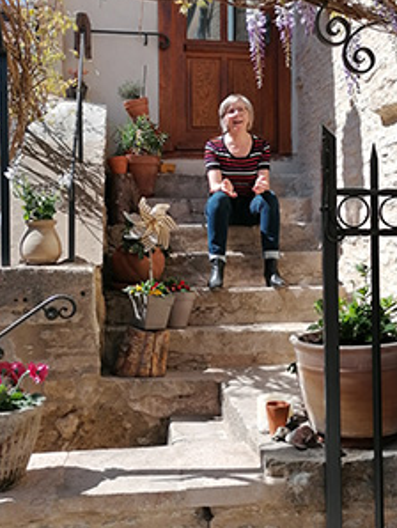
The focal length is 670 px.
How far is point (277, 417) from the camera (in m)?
2.27
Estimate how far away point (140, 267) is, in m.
3.47
